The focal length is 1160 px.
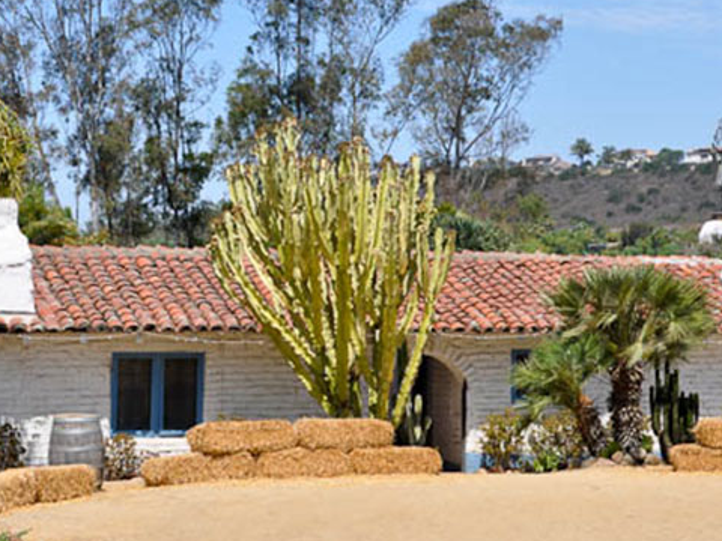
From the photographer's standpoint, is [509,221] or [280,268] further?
[509,221]

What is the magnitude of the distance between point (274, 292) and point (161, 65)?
80.3 feet

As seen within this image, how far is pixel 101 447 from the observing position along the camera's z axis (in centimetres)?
1541

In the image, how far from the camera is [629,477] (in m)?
15.5

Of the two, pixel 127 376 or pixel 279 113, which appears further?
pixel 279 113

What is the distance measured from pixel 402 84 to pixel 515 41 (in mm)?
4328

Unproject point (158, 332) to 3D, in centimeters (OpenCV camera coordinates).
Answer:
(-296, 91, 1700)

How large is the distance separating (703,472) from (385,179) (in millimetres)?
6021

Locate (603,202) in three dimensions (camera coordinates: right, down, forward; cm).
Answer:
(1521, -428, 7209)

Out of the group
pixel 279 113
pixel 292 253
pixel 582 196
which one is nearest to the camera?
pixel 292 253

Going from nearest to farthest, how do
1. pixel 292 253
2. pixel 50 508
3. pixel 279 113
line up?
pixel 50 508, pixel 292 253, pixel 279 113

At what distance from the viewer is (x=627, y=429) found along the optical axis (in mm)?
16827

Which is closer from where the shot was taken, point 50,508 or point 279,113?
point 50,508

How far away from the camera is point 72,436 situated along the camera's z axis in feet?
49.4

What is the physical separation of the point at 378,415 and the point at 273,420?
1.56 m

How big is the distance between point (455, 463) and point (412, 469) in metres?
3.89

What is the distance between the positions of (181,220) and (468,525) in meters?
29.3

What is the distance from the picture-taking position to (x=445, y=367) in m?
20.0

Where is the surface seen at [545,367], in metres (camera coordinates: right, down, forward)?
(2.64, 1.39, 16.53)

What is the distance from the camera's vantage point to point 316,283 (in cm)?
1593

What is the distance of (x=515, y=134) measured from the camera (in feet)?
140

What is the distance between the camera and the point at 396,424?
16625 mm

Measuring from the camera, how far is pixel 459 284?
20107mm
